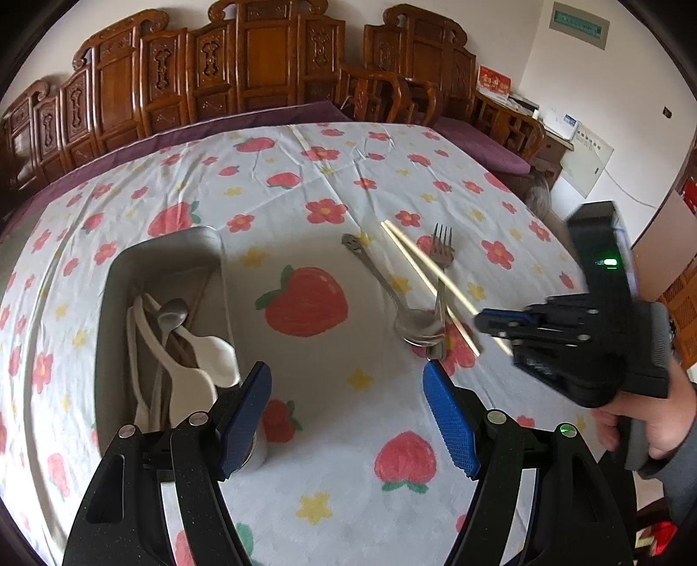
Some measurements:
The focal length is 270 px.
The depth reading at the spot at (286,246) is 0.288 m.
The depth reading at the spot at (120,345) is 0.172 m.
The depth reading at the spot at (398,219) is 0.343 m.
